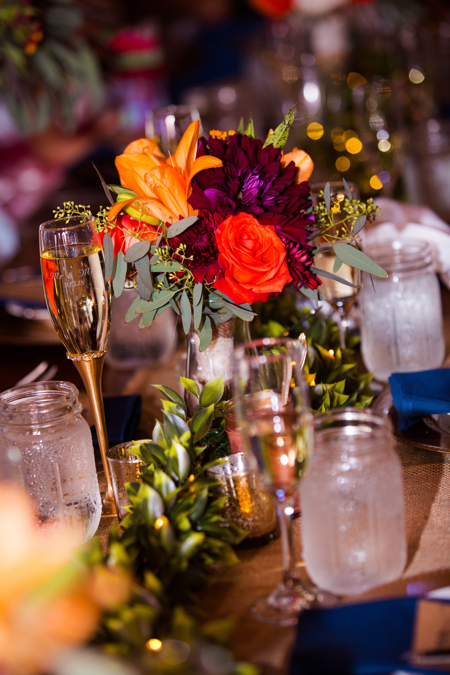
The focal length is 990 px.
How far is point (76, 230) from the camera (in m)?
0.79
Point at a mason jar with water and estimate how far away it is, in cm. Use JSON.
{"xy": [401, 311], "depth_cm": 98.8}
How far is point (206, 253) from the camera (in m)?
0.80
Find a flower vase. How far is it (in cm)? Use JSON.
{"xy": [214, 355], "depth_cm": 86.9}
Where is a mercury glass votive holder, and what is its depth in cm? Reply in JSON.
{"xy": [245, 499], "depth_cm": 74.8}
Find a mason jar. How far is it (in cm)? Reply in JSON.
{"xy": [353, 503], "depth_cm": 68.0}
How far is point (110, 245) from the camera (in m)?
0.82
